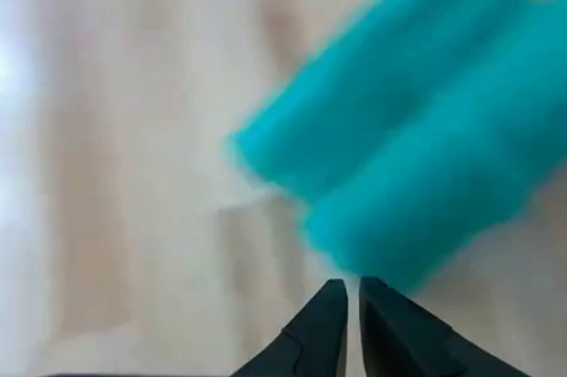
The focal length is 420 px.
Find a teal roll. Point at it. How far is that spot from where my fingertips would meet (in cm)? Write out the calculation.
Where the fingertips would meet: pixel (346, 297), depth ≈ 11.0 cm
Teal roll: pixel (504, 124), depth ≈ 11.2 cm
Ahead = object depth - fingertip depth = 11.2 - 11.0 = 0.2 cm
Right of the fingertips ≈ 4.3 cm
Down from the fingertips ≈ -4.6 cm
Total distance = √(ahead² + right² + down²) = √(0.2² + 4.3² + (-4.6)²) = 6.3 cm
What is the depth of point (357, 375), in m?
0.14
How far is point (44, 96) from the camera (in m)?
0.19
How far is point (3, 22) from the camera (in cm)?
20.2
